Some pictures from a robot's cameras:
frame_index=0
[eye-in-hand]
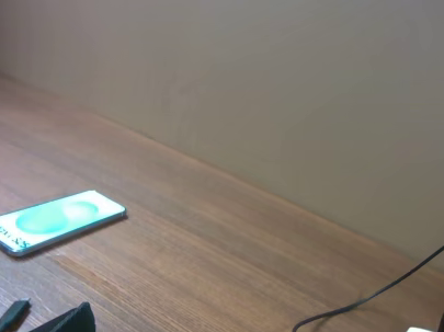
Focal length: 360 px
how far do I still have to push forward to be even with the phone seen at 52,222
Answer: 27.2 cm in the pointing direction.
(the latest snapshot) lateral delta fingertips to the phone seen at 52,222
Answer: It comes to 24.1 cm to the left.
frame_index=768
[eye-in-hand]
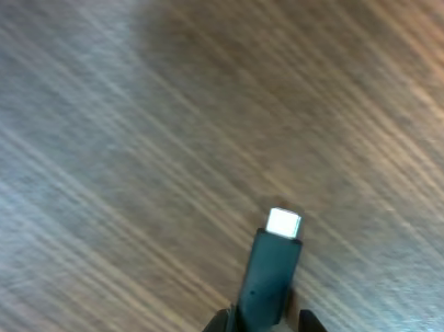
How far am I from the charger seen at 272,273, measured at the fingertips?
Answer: About 1.4 cm.
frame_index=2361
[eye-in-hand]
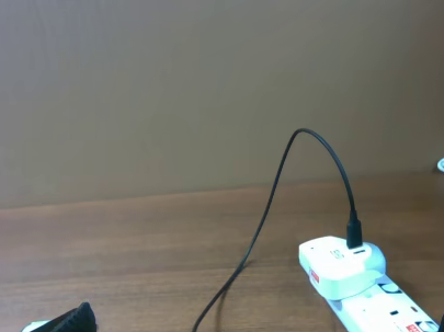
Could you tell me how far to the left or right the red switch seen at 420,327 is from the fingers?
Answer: For the red switch seen at 420,327: 12.5 cm to the right.
